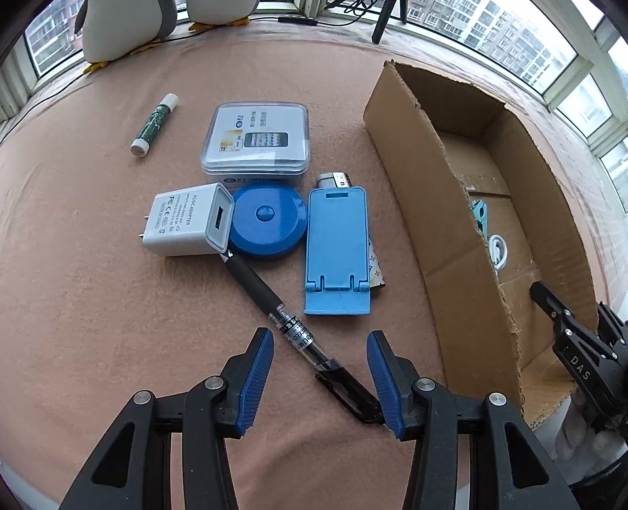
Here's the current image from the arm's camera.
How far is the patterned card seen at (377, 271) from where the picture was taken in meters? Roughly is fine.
0.14m.
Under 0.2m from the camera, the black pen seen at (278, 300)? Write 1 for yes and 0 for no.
1
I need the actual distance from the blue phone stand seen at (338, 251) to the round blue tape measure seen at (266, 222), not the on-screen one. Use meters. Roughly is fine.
0.04m.
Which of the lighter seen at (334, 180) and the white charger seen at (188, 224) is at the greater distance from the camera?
The lighter.
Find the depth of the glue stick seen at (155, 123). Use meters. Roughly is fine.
0.16m.
